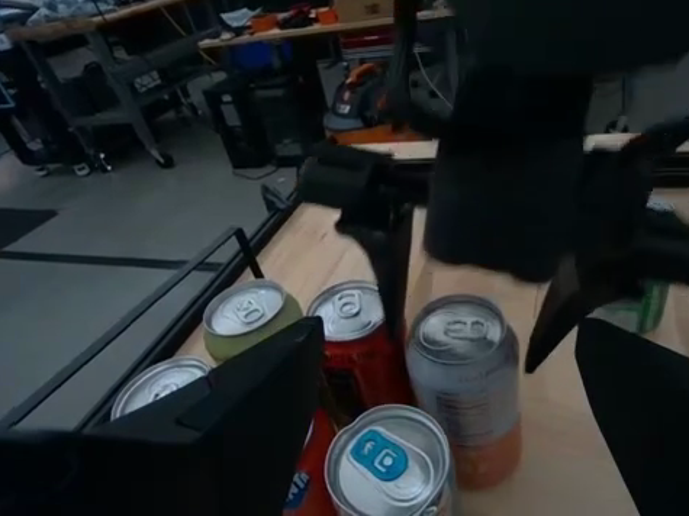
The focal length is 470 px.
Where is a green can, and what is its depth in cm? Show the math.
Location: (253, 310)
Endpoints: (203, 337), (284, 292)
Size in pixels = sqrt((284 - 203)**2 + (337 - 292)**2) = 93 px
Physical size ~ 5.7 cm
Depth = focal length * physical size / size in pixels = 470 * 5.7 / 93 = 28.8 cm
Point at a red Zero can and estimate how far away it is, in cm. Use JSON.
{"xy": [366, 373], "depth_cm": 27.8}
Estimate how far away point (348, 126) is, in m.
2.25
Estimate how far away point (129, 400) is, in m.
0.26
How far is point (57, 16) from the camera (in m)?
2.83
